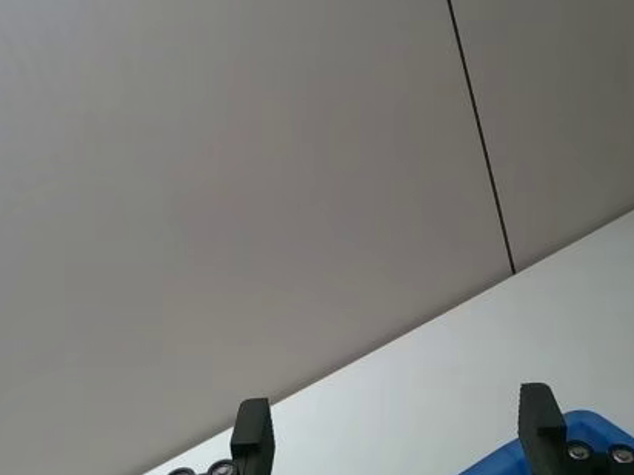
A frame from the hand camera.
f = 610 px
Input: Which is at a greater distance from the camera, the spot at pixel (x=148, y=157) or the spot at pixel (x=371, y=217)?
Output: the spot at pixel (x=371, y=217)
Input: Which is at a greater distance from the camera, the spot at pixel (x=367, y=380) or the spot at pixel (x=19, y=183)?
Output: the spot at pixel (x=367, y=380)
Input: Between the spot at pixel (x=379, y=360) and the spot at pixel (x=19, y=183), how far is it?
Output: 338 mm
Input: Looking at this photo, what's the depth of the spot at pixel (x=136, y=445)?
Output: 522 mm
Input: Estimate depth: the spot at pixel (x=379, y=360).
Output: 573 mm
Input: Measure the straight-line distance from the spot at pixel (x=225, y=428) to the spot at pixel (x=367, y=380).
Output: 132 mm
